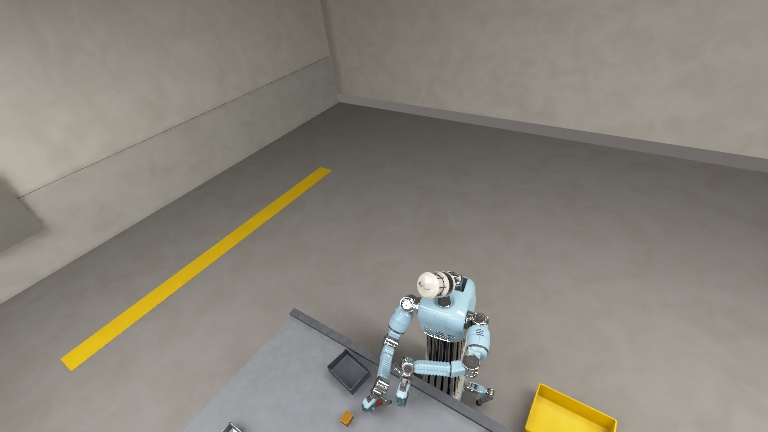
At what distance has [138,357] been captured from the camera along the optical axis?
3.451 m

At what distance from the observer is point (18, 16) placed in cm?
369.7

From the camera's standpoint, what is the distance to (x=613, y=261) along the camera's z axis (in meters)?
3.789

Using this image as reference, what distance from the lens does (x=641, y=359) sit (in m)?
2.962

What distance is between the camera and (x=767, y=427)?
2509mm

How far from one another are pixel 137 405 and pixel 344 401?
2.198 metres

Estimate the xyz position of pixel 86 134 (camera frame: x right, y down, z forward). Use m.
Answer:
(-3.693, -1.012, 4.448)

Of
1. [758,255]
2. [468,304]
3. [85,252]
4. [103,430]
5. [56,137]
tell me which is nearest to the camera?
[468,304]

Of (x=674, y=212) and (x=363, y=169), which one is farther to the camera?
(x=363, y=169)

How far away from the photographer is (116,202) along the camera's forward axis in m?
4.913

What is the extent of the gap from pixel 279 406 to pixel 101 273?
146.65 inches

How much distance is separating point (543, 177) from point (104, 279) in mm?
5856

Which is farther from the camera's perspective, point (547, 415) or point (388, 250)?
point (388, 250)

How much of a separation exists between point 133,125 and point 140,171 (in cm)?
63.3

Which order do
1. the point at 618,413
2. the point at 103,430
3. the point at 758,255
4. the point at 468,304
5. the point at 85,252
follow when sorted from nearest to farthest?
the point at 468,304 → the point at 618,413 → the point at 103,430 → the point at 758,255 → the point at 85,252

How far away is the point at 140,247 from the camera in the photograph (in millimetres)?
4759

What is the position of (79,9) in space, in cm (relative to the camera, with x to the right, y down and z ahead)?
(-346.0, -234.7, 407.1)

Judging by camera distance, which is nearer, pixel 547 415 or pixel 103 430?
pixel 547 415

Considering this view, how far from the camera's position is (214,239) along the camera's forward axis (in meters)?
4.736

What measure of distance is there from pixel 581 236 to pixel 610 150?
217.4cm

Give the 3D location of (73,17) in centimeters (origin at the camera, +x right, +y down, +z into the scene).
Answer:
(-350.9, -224.3, 404.8)

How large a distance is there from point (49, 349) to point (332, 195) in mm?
3509

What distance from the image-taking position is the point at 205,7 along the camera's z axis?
5.194 metres
